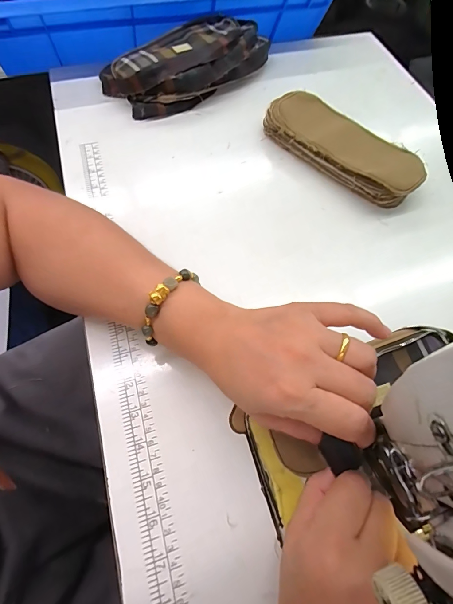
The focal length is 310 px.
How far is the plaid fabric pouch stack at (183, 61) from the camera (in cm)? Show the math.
Endpoints: (105, 96), (254, 21)
Actual span ≈ 23.3 cm
Span in the image = √((254 − 105)² + (96 − 21)²) = 167 px
Distance = focal length × actual span ÷ span in the image = 310 × 23.3 ÷ 167 = 43.3 cm
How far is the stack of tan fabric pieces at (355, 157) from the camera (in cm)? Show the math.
Endpoints: (270, 103), (416, 189)
Actual span ≈ 20.9 cm
Span in the image = √((416 − 270)² + (189 − 103)²) = 169 px
Distance = focal length × actual span ÷ span in the image = 310 × 20.9 ÷ 169 = 38.3 cm
